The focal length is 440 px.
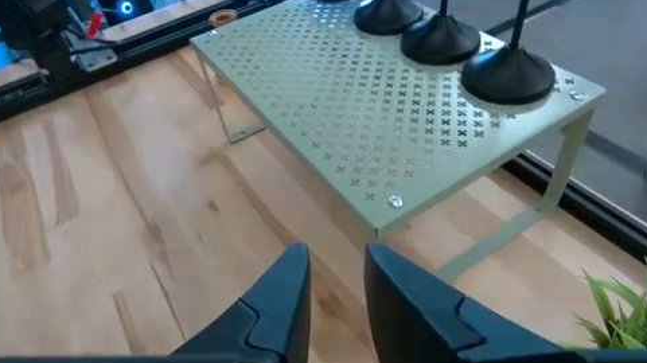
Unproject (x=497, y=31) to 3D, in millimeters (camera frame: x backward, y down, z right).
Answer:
(-2275, -757, 875)

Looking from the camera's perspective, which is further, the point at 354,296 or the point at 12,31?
the point at 12,31

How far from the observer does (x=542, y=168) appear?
44.1cm

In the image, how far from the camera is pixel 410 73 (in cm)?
37.1

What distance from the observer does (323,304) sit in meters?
0.381

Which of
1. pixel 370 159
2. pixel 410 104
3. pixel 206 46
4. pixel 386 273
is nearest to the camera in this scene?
pixel 386 273

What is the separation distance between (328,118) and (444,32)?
0.127 metres

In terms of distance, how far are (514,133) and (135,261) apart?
36.3 cm

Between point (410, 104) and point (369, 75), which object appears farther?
point (369, 75)

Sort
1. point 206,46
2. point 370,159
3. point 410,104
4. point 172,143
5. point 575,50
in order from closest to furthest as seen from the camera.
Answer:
point 370,159, point 410,104, point 206,46, point 172,143, point 575,50

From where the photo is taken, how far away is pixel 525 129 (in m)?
0.309

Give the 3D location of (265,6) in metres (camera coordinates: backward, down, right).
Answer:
(-0.773, -0.308, -0.102)

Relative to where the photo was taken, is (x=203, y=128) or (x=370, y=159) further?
(x=203, y=128)

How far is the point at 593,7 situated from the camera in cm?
232.9

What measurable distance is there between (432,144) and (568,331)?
0.188m

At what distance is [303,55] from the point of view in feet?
1.348

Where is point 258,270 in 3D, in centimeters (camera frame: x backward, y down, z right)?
(-41.1, 8.5, -6.2)

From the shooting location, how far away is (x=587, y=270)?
14.96 inches

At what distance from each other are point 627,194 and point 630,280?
1343 millimetres

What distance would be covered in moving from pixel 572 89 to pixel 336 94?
0.576 feet

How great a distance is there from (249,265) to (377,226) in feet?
0.623

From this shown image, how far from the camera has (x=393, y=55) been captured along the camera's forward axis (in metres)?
0.393

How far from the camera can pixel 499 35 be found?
7.332 feet
